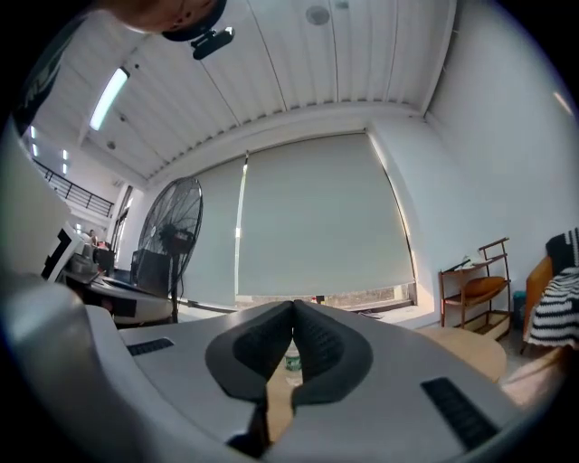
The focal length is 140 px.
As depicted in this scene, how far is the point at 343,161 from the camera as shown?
1.619 meters

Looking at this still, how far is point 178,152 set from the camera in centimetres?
213.5

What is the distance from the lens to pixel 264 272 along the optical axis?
1.418 meters

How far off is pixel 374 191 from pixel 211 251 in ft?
7.099

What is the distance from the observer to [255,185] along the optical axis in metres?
1.803

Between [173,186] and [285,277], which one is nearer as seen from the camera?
[173,186]

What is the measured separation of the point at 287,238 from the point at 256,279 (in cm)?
56.5

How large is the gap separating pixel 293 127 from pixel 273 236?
1.671 meters

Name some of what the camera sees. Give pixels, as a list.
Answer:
- bottle (291,362)

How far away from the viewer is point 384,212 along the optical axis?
1321 mm

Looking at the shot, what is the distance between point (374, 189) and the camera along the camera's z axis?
55.73 inches

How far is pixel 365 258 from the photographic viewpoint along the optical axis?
4.064 ft

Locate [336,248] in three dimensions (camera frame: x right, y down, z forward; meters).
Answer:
(0.469, 0.169, 1.331)

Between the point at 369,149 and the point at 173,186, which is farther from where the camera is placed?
the point at 369,149

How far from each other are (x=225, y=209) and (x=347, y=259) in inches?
65.78

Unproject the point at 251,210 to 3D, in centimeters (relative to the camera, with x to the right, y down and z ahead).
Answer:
(-48.9, -27.0, 169.0)

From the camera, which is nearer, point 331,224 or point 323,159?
point 331,224

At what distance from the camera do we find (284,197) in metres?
1.639
